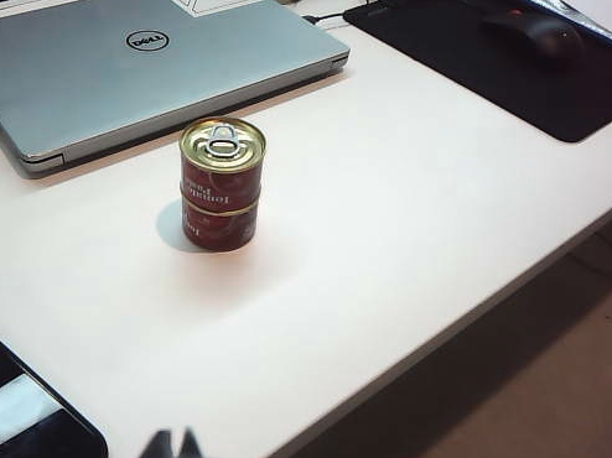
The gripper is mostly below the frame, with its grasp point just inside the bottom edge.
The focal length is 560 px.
Tell me whether the jaws would still fall short of the laptop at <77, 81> once pushed 28cm along their axis. (Y/N)
Y
Tell me whether the jaws would still fall short of the pull-tab lid at <223, 145> once pushed 10cm along their axis. (Y/N)
Y
What is the lateral distance, with direction, from the gripper tips to the laptop in centimeters?
13cm to the left or so.
